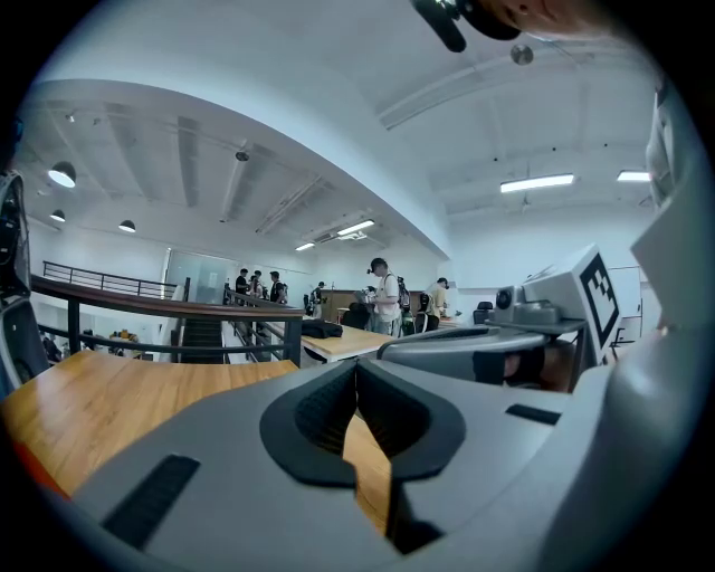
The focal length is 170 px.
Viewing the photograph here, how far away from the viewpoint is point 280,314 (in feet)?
3.05

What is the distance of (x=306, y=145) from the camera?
39.74 inches

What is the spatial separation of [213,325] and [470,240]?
746.0 cm

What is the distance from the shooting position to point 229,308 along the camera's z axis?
73.2 centimetres

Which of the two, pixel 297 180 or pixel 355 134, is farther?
pixel 297 180

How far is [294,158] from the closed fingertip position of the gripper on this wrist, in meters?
1.52

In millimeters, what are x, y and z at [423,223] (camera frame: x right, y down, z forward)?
(1050, -871, 2427)

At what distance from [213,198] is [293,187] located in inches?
101.62

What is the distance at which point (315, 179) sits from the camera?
293.4cm

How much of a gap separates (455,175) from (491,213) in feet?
4.95

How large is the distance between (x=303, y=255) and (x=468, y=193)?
5262mm

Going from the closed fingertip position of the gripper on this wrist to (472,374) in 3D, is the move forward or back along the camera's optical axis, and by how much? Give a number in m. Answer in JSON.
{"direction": "back", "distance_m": 0.036}

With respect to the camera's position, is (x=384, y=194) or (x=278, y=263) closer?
(x=384, y=194)

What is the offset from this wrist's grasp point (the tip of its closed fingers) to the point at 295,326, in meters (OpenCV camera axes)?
(-0.388, 0.240, 0.889)

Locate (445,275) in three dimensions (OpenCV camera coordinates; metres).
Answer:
(2.061, -0.109, 3.622)

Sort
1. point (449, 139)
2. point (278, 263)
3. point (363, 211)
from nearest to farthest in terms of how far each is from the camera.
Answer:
point (449, 139) → point (363, 211) → point (278, 263)

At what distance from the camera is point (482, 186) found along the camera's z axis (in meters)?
2.56

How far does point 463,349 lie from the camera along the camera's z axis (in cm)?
7.8

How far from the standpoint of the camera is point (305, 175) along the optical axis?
3.06 m

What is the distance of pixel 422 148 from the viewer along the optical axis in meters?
2.10

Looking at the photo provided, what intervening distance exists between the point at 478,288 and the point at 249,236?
7067 mm

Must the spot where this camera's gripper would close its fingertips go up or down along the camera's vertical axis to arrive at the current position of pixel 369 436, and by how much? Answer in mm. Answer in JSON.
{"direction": "down", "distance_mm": 344}

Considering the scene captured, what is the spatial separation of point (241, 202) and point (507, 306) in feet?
18.27

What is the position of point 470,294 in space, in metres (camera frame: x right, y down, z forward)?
(2.555, 0.320, 3.314)

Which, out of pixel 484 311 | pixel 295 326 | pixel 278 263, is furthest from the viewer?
pixel 278 263

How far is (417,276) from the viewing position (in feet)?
14.24
